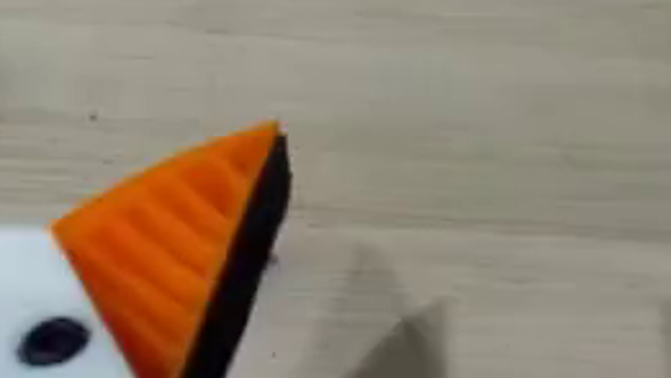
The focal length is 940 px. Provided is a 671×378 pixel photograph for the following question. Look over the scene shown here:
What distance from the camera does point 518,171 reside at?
17.16 inches

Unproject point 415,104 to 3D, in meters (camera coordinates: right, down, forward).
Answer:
(0.038, -0.041, 0.449)

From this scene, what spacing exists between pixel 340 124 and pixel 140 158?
0.093m

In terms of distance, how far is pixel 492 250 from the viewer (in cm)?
42.6

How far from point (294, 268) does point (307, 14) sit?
5.00 inches

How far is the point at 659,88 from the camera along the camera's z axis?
442 millimetres

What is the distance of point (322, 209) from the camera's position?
1.438 ft

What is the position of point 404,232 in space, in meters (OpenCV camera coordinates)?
(0.032, 0.020, 0.432)

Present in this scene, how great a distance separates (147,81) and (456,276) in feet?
0.571

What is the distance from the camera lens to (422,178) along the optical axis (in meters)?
0.438

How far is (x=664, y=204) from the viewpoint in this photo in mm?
426

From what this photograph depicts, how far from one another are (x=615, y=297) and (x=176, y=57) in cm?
23.6

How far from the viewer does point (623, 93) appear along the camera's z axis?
44.3cm

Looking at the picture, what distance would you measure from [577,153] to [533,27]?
2.71 inches

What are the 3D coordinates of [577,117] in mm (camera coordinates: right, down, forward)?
(116, -34, 441)

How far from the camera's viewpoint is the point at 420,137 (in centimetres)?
44.4

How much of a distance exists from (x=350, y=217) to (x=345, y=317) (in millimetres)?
45

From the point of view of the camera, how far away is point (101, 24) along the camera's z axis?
47.4 centimetres
